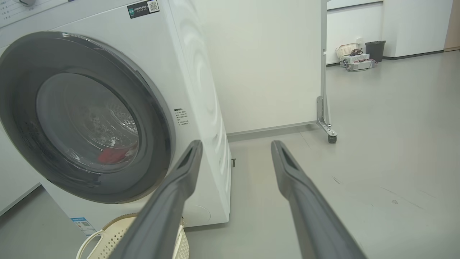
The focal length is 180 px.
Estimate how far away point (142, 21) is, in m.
0.347
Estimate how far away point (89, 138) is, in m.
0.550
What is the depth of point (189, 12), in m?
0.539
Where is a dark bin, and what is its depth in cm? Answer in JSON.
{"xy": [375, 50], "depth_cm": 226.5}
